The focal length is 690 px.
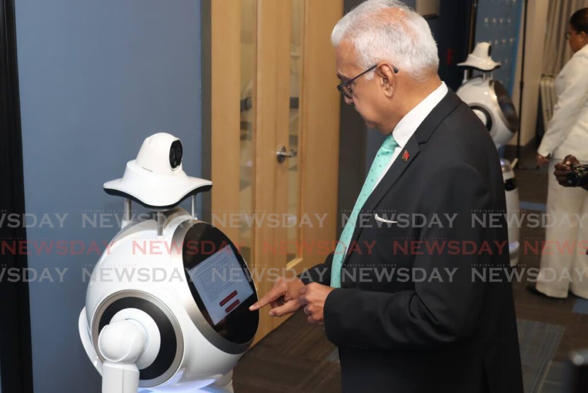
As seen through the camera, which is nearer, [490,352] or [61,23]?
[490,352]

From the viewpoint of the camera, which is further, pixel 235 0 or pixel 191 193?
pixel 235 0

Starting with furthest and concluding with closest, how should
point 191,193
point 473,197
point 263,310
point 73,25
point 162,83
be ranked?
point 263,310
point 162,83
point 73,25
point 191,193
point 473,197

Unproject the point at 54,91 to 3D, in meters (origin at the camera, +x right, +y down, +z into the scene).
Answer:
(-0.65, -0.29, 1.87)

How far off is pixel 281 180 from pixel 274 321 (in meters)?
0.76

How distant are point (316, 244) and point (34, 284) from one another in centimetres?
218

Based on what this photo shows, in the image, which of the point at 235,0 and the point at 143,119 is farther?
the point at 235,0

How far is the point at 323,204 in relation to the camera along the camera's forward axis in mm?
3910

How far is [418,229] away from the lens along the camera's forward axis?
4.57 feet

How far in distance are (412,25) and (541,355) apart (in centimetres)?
239

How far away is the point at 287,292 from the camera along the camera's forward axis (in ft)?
5.64

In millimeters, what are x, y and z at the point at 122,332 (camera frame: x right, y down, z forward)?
(-341, 270, 1357)

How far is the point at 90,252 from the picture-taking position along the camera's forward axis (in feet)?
6.79

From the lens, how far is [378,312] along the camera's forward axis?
1.41 metres

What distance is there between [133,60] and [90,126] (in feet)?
0.96

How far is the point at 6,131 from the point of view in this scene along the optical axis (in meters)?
1.73

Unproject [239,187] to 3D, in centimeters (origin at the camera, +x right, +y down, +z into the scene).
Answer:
(-24, -4, 296)

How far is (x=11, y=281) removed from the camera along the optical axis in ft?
5.94

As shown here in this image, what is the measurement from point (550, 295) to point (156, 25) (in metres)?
2.99

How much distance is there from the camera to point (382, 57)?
1.44 m

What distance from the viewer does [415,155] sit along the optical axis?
1.44 m

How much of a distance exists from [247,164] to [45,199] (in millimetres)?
1272

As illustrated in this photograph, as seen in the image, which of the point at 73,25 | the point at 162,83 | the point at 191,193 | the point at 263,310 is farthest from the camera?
the point at 263,310
